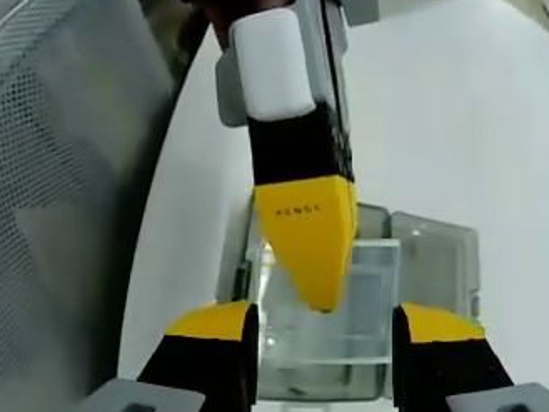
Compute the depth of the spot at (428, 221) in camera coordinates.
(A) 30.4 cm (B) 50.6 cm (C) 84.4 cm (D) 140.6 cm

A

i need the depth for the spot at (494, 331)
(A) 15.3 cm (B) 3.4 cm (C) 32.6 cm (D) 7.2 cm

C

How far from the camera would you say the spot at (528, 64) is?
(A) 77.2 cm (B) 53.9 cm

B

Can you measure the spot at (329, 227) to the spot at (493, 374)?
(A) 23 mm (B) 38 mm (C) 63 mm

C

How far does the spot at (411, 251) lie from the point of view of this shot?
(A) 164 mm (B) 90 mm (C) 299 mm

C

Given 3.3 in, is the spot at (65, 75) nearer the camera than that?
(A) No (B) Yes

A

